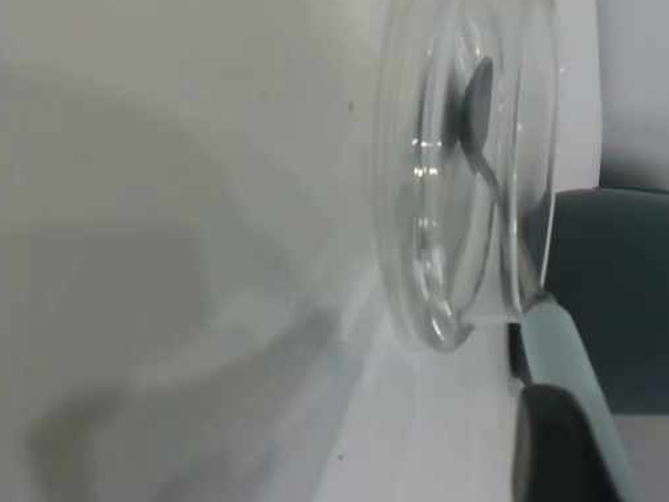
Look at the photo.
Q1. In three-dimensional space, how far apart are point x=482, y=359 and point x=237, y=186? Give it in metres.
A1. 0.181 m

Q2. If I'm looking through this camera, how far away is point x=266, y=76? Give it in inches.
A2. 4.7 in

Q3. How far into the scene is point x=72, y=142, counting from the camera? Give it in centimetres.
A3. 8.3 cm

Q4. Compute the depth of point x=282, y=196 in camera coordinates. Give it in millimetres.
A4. 125 mm

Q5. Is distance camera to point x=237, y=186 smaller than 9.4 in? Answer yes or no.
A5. yes

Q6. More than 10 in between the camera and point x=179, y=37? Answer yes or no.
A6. no

